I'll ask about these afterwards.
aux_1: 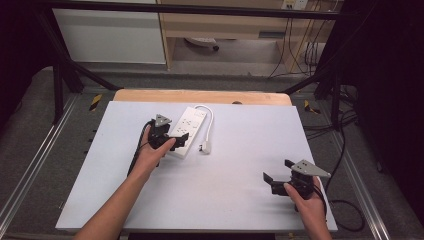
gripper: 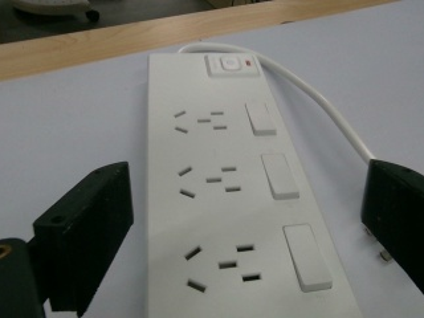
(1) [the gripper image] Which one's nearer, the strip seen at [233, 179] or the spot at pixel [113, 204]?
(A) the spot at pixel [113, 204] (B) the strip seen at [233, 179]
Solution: A
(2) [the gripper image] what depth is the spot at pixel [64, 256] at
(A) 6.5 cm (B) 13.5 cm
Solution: A
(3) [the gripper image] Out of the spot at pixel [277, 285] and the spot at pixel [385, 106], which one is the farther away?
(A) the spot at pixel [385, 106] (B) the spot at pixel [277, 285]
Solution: A
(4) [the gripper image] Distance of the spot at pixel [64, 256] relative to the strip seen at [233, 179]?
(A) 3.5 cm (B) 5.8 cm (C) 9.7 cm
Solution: C
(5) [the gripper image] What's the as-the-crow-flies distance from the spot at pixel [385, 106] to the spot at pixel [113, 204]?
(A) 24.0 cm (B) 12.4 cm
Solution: A
